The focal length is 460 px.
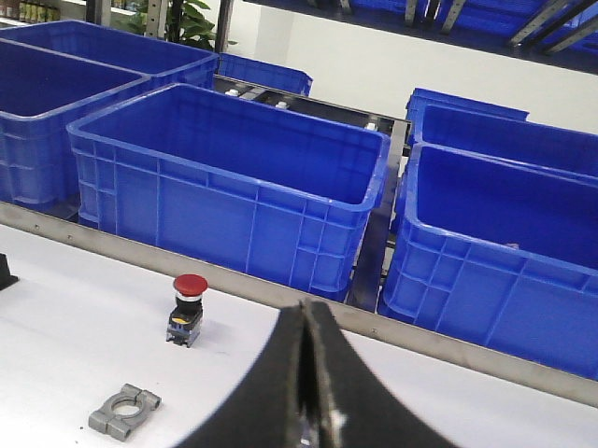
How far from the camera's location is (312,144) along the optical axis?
86.5 centimetres

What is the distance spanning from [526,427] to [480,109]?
4.489 feet

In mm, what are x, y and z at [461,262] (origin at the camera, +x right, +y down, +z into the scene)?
(200, 60, 561)

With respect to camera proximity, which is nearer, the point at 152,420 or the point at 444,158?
the point at 152,420

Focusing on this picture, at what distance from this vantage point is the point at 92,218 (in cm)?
68.4

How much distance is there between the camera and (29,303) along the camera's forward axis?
0.551m

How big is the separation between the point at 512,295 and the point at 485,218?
1.032 feet

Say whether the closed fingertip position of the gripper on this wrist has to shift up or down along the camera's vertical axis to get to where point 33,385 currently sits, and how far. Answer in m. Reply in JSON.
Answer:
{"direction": "down", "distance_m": 0.133}

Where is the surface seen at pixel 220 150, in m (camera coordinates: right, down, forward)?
(-0.151, -0.125, 0.916)

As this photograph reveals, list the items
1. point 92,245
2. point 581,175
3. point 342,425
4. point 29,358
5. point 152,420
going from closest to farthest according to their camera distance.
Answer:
point 342,425 → point 152,420 → point 29,358 → point 92,245 → point 581,175

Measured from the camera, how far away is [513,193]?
2.688 ft

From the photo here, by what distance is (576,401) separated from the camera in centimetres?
58.9

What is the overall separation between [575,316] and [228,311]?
42.9 centimetres

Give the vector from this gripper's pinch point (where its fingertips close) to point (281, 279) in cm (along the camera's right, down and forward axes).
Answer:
(-2.3, 6.1, 53.0)

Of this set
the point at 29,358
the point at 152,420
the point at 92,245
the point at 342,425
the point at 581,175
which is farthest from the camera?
the point at 581,175

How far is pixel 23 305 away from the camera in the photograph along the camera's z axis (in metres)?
0.547

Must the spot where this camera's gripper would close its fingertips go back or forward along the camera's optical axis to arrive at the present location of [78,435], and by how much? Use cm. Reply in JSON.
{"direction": "forward", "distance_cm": 28.6}

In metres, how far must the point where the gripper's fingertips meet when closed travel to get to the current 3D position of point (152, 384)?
0.414

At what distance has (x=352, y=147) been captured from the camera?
0.848 m

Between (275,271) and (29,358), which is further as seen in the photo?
(275,271)

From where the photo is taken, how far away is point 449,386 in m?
0.565

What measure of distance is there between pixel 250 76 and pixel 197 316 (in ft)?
6.279

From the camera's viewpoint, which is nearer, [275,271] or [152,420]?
[152,420]

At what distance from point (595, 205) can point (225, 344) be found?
662 millimetres

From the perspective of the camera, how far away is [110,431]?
406mm

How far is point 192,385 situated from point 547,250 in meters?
0.680

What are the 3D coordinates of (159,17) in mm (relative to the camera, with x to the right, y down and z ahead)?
(-507, -727, 1719)
